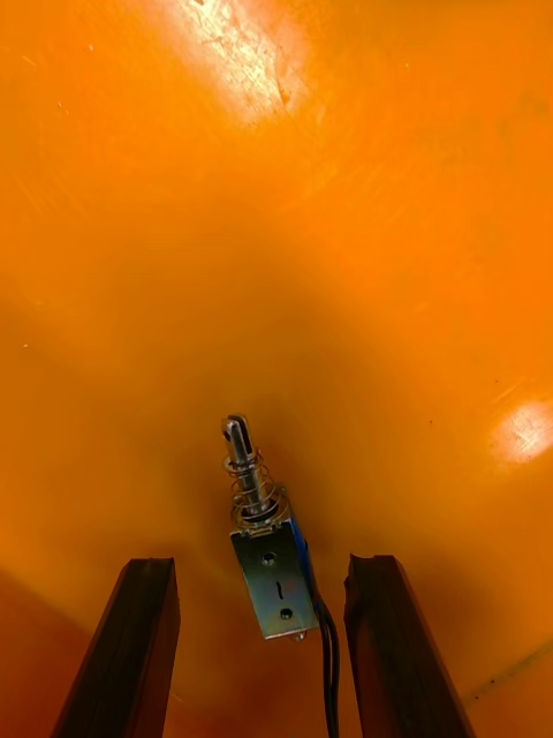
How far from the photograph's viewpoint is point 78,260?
89 mm

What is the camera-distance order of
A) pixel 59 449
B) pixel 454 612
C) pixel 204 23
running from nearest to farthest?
1. pixel 204 23
2. pixel 59 449
3. pixel 454 612

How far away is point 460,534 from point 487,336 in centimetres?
5.2

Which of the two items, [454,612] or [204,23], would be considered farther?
[454,612]

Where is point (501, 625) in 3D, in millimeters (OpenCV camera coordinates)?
(66, 75, 125)

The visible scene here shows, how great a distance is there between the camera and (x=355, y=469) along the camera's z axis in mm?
107

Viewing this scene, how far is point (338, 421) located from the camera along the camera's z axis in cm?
10.3

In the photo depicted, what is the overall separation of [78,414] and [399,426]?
72 millimetres

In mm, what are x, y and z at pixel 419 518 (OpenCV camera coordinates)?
(38, 40, 112)

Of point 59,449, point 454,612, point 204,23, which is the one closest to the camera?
point 204,23

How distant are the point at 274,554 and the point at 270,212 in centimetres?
7.0

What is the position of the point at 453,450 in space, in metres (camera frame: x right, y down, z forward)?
(0.045, 0.022, 0.107)

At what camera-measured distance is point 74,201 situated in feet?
0.281

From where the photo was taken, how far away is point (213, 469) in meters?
0.104

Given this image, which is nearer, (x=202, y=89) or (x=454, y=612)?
(x=202, y=89)

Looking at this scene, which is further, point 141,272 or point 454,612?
point 454,612

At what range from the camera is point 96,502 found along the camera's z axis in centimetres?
10.4

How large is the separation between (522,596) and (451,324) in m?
0.082

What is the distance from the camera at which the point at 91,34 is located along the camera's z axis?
78mm

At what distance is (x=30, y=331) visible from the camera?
9.2 centimetres

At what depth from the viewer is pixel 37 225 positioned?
86mm

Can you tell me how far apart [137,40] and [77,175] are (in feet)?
0.084

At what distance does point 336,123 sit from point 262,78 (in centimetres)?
1.6
